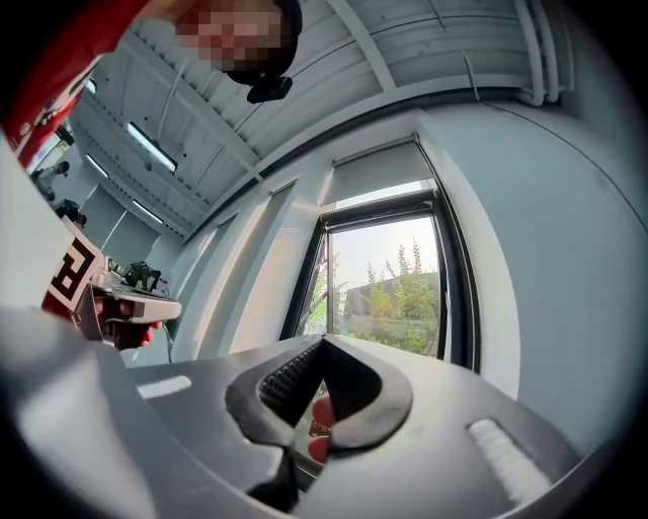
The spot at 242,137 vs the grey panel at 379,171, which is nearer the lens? The grey panel at 379,171.
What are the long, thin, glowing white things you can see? Ceiling lights
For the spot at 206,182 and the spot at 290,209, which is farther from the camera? The spot at 206,182.
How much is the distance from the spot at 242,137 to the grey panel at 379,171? Around 179 cm.
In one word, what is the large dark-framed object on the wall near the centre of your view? Window
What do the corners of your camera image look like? Dark, nearly black
